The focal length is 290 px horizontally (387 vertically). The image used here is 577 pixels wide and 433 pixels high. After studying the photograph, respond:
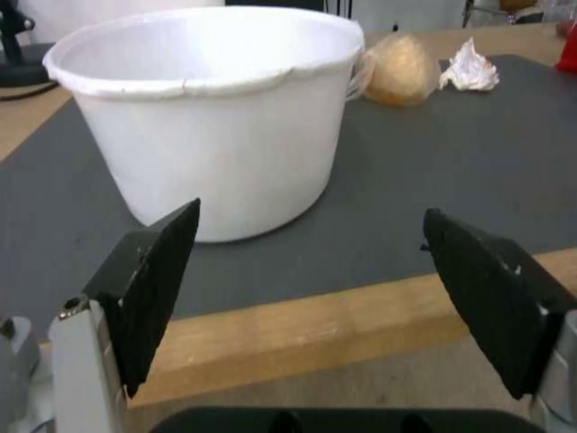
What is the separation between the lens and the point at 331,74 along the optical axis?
0.565 feet

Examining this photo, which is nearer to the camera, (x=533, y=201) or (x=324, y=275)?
(x=324, y=275)

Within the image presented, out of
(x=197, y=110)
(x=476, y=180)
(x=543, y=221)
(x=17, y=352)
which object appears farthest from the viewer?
(x=476, y=180)

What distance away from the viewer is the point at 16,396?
0.070 metres

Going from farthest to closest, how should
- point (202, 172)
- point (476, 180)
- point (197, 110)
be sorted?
point (476, 180), point (202, 172), point (197, 110)

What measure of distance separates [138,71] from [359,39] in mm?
203

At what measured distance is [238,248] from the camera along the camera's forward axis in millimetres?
207

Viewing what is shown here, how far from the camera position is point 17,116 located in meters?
0.381

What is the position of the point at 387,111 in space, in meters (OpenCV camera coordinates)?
(0.127, -0.101, 0.370)

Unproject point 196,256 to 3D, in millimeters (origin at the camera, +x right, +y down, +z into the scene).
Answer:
(-63, 20, 202)

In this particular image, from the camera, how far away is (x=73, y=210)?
0.236 m

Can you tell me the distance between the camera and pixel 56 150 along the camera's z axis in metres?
0.305

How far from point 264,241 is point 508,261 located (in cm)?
15.1

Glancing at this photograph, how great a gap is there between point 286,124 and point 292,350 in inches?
3.78

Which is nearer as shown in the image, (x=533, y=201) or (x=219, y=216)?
(x=219, y=216)

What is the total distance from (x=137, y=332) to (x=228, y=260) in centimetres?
11.7

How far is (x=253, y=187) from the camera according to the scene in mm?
184

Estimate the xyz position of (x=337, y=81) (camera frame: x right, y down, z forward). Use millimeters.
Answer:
(31, -63, 181)

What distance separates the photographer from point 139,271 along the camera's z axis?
84mm

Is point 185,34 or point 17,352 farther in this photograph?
point 185,34

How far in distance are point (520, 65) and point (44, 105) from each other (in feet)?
2.516

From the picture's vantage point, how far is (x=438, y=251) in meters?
0.114

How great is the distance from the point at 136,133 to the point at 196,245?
0.073 m
